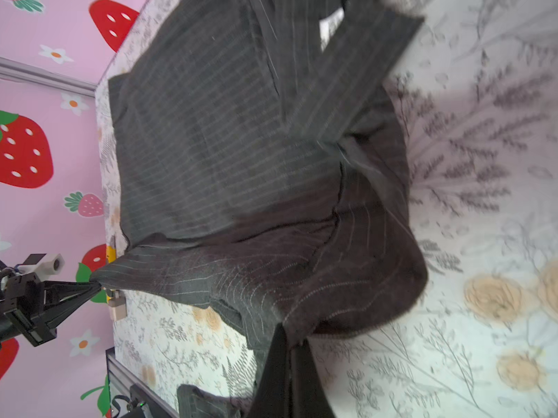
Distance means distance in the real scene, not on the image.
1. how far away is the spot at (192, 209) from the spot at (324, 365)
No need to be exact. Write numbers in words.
ten inches
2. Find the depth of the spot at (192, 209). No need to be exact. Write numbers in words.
fourteen inches
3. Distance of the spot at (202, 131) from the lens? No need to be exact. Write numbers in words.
twelve inches
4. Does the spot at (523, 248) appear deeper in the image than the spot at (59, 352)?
nope
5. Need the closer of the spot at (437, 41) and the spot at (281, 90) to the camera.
the spot at (437, 41)
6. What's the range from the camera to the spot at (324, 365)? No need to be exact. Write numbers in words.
nine inches
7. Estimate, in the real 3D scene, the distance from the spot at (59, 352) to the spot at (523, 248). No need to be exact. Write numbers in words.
thirty-seven inches
